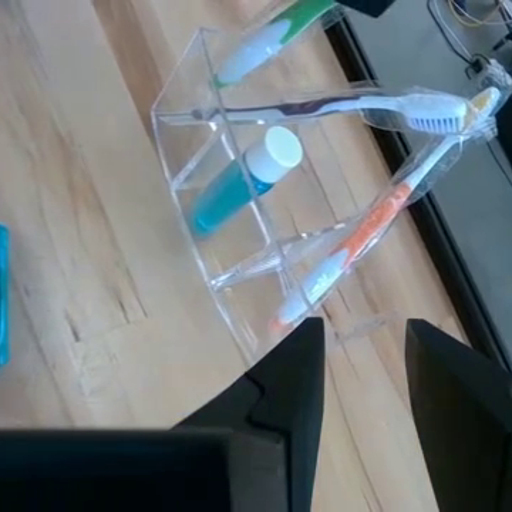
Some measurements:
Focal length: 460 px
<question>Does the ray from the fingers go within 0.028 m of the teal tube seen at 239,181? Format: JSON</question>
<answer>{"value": false}</answer>
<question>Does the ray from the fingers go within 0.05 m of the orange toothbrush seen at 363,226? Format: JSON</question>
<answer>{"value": true}</answer>
